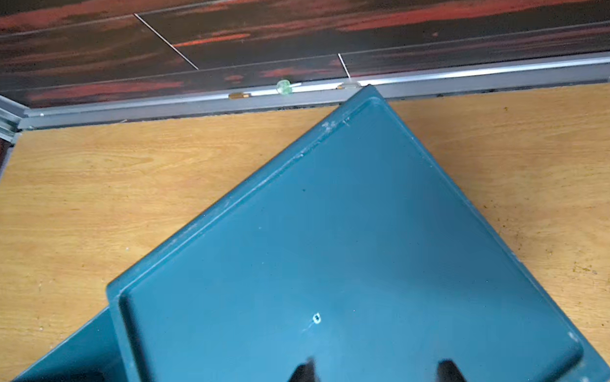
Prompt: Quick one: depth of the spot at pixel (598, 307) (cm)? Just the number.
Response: 28.5

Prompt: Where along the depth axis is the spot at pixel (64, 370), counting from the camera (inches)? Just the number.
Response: 10.1

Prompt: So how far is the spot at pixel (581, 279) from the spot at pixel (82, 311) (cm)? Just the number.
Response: 64.1

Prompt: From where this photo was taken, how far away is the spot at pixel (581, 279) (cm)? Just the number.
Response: 29.7

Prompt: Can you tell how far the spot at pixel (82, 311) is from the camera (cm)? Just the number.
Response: 52.6

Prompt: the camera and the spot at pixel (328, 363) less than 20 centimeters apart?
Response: Yes.

